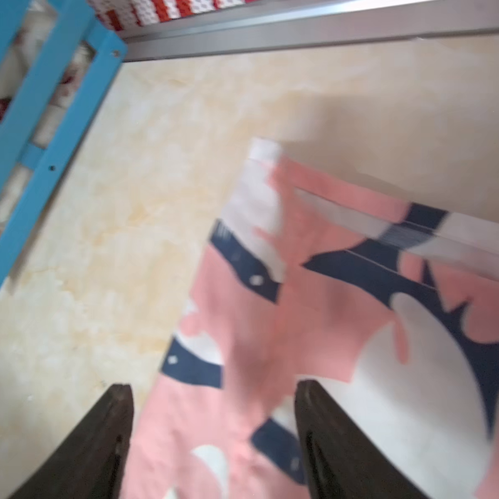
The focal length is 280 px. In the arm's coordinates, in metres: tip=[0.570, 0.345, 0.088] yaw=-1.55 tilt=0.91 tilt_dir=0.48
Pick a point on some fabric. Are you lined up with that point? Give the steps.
Fabric: at (439, 314)
Spot straight below the gripper: (266, 387)
Error right in the image ~ 0.076 m
Error up in the image ~ 0.031 m
Image right, in the arm's axes = (cos(yaw), sin(yaw)) = (cos(-1.55), sin(-1.55)) = (0.021, -1.000)
Image up, in the arm's axes = (-sin(yaw), cos(yaw)) = (1.000, 0.021)
Move = error right * image right + error up * image up = 0.076 * (0.021, -1.000) + 0.031 * (1.000, 0.021) = (0.033, -0.075) m
Goal = tip + move = (0.570, 0.345) + (0.033, -0.075) = (0.603, 0.270) m
Distance to move = sqrt(0.033**2 + (-0.075)**2) = 0.082 m
Lined up (within 0.02 m)? 0.082 >= 0.02, so no
